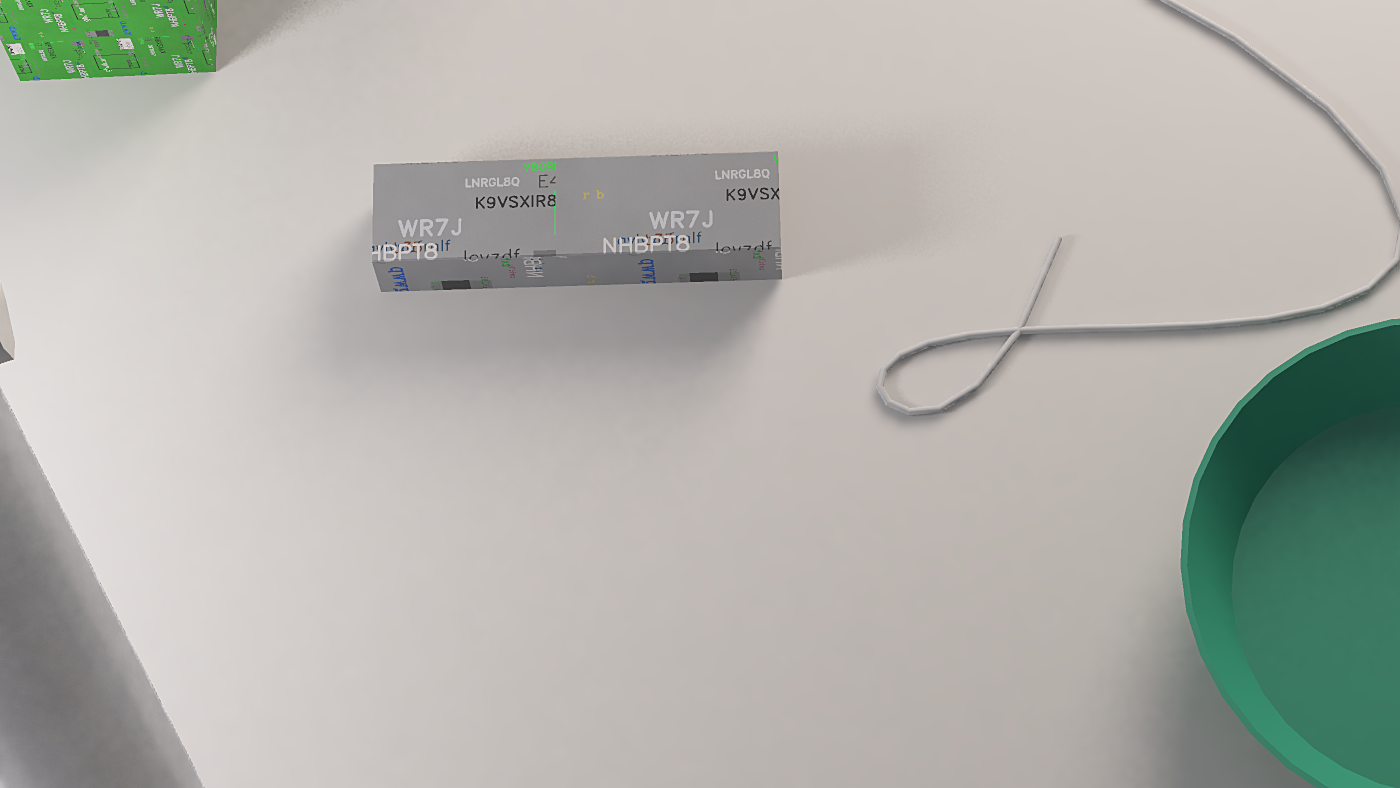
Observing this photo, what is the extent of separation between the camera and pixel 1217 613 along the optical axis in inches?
60.97

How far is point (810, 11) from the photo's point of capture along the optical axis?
1.689 metres

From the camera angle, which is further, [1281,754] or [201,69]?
[201,69]

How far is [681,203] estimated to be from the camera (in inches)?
63.52

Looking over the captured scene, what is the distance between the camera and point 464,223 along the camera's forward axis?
1.614 metres

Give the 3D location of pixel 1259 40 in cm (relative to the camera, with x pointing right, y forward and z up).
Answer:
(27.0, 167.5, 17.1)

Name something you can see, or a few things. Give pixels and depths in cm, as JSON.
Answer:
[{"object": "box", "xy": [576, 221], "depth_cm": 161.2}]

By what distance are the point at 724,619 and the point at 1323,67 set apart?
39.9 cm

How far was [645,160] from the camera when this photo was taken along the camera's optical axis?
5.322 ft

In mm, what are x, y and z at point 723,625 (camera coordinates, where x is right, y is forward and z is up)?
(11, 1576, -105)

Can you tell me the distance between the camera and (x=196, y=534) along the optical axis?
5.253 ft

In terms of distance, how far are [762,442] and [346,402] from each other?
0.196m

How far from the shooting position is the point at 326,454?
1.613m

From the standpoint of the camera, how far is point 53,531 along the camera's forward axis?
1.011 meters

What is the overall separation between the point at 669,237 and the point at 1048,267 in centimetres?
18.0

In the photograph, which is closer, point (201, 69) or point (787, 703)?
point (787, 703)

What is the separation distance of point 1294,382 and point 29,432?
1.923 feet
